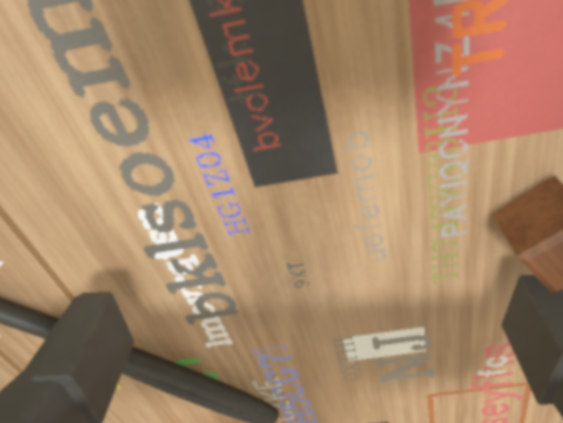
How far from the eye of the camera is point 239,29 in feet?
0.252

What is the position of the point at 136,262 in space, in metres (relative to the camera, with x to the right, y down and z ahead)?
(-0.040, 0.013, 0.121)

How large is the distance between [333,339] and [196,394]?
0.054 meters

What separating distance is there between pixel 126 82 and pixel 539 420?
20.6 cm

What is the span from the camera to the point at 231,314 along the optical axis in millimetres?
135

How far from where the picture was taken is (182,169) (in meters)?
0.100

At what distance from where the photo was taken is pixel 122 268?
4.86 inches

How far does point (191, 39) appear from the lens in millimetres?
79

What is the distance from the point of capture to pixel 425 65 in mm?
78

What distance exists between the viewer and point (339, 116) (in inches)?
3.44

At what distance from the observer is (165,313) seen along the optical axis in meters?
0.136

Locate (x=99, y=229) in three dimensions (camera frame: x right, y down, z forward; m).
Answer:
(-0.048, 0.004, 0.114)
